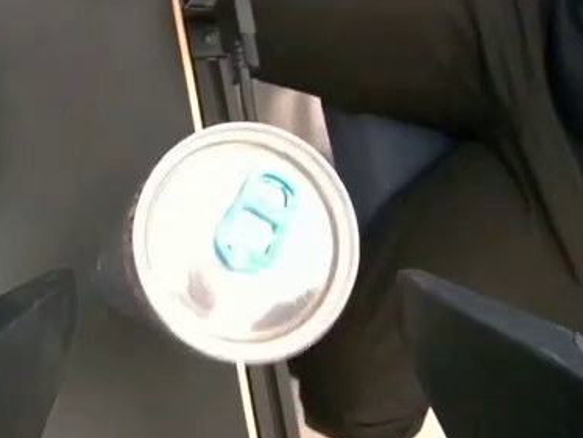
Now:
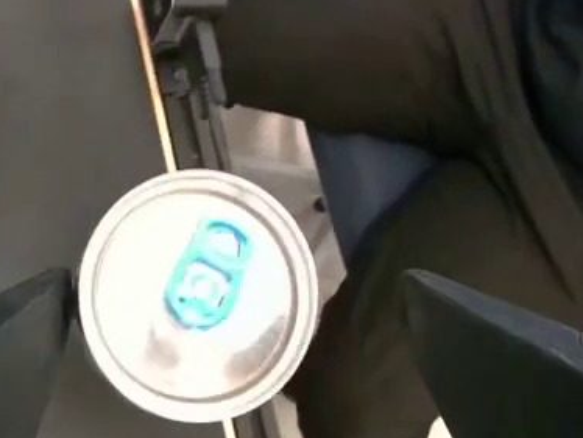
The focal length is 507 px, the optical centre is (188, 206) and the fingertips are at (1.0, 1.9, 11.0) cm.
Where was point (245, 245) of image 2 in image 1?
[292, 198]
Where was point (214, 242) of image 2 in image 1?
[262, 192]
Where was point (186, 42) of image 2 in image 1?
[220, 6]
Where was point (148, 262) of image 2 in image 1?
[198, 207]
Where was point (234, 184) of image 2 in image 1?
[284, 138]
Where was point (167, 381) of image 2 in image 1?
[207, 320]
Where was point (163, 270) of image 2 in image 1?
[213, 216]
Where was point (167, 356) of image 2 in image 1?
[208, 298]
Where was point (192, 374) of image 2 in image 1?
[232, 316]
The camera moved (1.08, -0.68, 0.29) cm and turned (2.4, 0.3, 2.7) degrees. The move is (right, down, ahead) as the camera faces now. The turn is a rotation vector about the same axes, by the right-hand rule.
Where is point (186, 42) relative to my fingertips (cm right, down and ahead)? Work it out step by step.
Match in image 1: (220, 6)
Lens distortion: small
Corrected for the turn = (220, 6) rotated by (-2.4, -0.3, -2.7) degrees = (208, 29)
Parallax in x = 208 − 186 = 22 px
Pixels from centre = 208 − 188 = 20 px
Depth = (focal length × move right − pixels from centre × move ahead) ÷ parallax = (507 × 1.08 − 20 × 0.29) ÷ 22 = (547.56 − 5.8) ÷ 22 = 541.76 ÷ 22 = 24.6 cm
Right of the camera = (x − centre x) × depth ÷ focal length = (186 − 188) × 24.6 ÷ 507 = -0.1 cm
Down from the camera = (y − centre y) × depth ÷ focal length = (42 − 206) × 24.6 ÷ 507 = -8.0 cm
From the fingertips = (right, down, depth) − fingertips = (-0.1, -8.0, 24.6) − (1.0, 1.9, 11.0) = (-1.1, -9.9, 13.6) cm
Between the fingers? no
